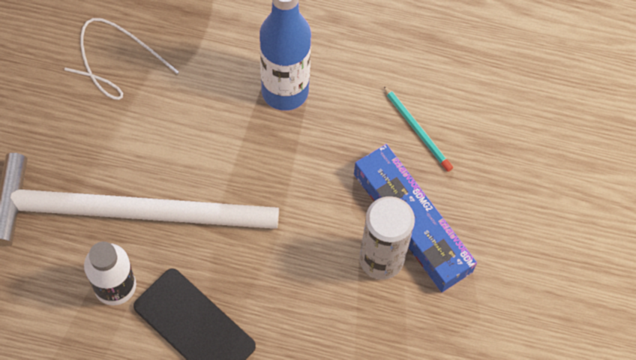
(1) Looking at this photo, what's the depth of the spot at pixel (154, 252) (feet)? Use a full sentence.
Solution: The distance between the lens and the spot at pixel (154, 252) is 4.7 ft.
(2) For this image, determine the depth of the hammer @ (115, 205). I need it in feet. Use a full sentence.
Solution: The camera's distance to the hammer @ (115, 205) comes out to 4.7 ft.
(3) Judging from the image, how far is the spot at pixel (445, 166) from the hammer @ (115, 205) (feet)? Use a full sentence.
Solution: The vector from the spot at pixel (445, 166) to the hammer @ (115, 205) has a length of 1.3 ft.
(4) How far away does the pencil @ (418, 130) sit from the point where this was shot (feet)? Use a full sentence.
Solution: The photo places the pencil @ (418, 130) at a depth of 4.9 ft.
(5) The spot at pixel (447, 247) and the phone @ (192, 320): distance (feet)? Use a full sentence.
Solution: The 3D distance between the spot at pixel (447, 247) and the phone @ (192, 320) comes to 1.0 ft.
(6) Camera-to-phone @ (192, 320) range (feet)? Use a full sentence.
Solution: The phone @ (192, 320) appears at a camera distance of 4.5 ft.
